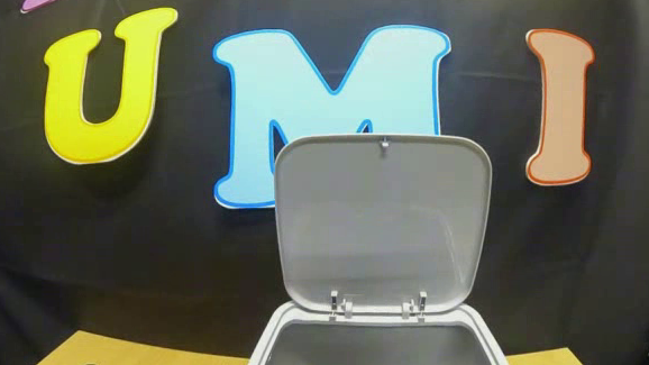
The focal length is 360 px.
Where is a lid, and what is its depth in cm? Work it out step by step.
Position in the image: (381, 195)
Edge pixels: (277, 223), (485, 223)
Span in pixels = 485 - 277 = 208 px
Real span: about 19.1 cm
Depth = focal length * real span / span in pixels = 360 * 19.1 / 208 = 33.1 cm
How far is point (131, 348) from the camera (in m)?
0.65
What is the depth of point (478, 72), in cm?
45.2
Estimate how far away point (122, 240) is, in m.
0.56
